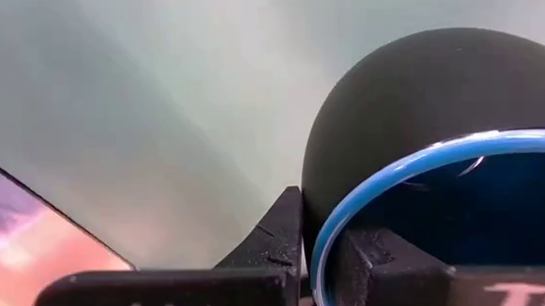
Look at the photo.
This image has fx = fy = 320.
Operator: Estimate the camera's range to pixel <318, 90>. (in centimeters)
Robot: 21.1 cm or so.
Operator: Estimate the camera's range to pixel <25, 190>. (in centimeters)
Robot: 34.8 cm or so.
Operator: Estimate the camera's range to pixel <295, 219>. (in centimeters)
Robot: 8.0 cm or so.
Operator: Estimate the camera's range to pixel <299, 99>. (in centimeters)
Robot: 21.9 cm or so.
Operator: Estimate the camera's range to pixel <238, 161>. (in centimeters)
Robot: 26.4 cm or so.
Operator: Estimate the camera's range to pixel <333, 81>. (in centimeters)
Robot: 20.5 cm or so.
